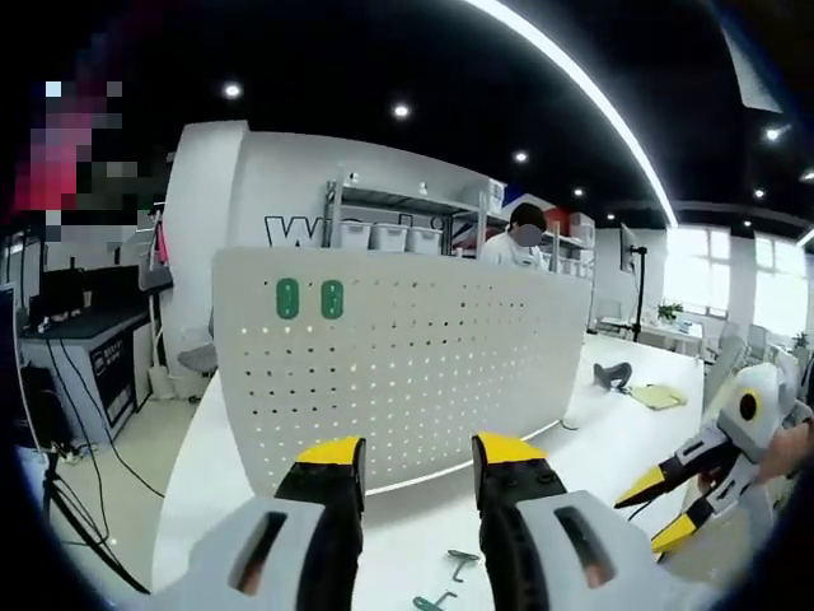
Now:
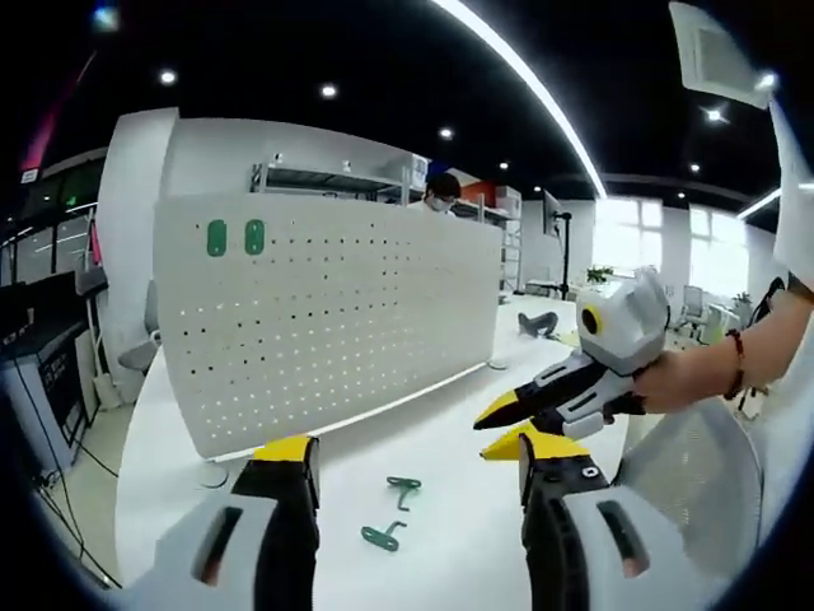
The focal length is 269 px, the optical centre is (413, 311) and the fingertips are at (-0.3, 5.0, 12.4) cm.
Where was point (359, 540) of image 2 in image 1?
[407, 605]
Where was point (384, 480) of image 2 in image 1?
[444, 551]
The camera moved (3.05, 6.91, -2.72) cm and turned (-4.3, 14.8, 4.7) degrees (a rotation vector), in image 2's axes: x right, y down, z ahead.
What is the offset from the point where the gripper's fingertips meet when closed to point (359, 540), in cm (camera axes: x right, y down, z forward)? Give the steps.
Match in image 1: (407, 605)
Lens distortion: too large to triangulate
Depth ≈ 21.0 cm
Right of the camera ≈ -6.0 cm
Down from the camera ≈ 24.9 cm
From the fingertips = (right, down, depth) − fingertips = (-6.0, 24.9, 21.0) − (-0.3, 5.0, 12.4) = (-5.7, 19.9, 8.6) cm
Between the fingers? no
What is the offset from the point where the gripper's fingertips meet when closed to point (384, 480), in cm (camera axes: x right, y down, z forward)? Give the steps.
Match in image 1: (444, 551)
Lens distortion: too large to triangulate
Depth ≈ 31.0 cm
Right of the camera ≈ -3.9 cm
Down from the camera ≈ 22.7 cm
From the fingertips = (right, down, depth) − fingertips = (-3.9, 22.7, 31.0) − (-0.3, 5.0, 12.4) = (-3.6, 17.7, 18.6) cm
Between the fingers? no
